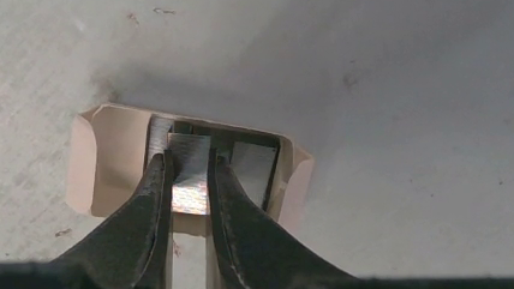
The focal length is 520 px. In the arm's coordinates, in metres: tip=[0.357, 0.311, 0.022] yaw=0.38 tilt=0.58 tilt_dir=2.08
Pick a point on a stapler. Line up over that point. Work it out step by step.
Stapler: at (103, 167)
Spot straight below the gripper: (193, 153)
Offset right in the image ≈ -0.025 m
Offset up in the image ≈ -0.002 m
Image right, in the arm's axes = (cos(yaw), sin(yaw)) = (cos(0.38), sin(0.38)) = (0.929, 0.371)
Image up, in the arm's axes = (-sin(yaw), cos(yaw)) = (-0.371, 0.929)
Move = offset right · image right + offset up · image up = -0.025 · (0.929, 0.371) + (-0.002) · (-0.371, 0.929) = (-0.022, -0.011) m
Target = tip + move = (0.357, 0.311) + (-0.022, -0.011) = (0.335, 0.300) m
Distance to move = √((-0.022)² + (-0.011)²) = 0.025 m
Already lined up (within 0.02 m)? 0.025 ≥ 0.02, so no
